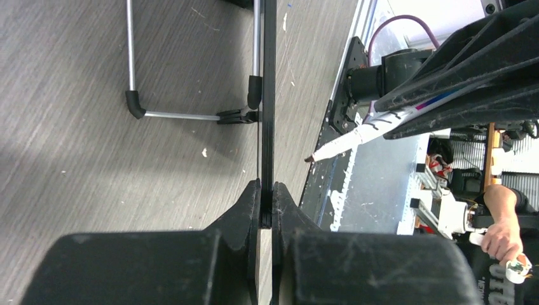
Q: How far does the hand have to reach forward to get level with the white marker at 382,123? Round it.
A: Around 3 centimeters to go.
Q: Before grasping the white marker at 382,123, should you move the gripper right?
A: Yes
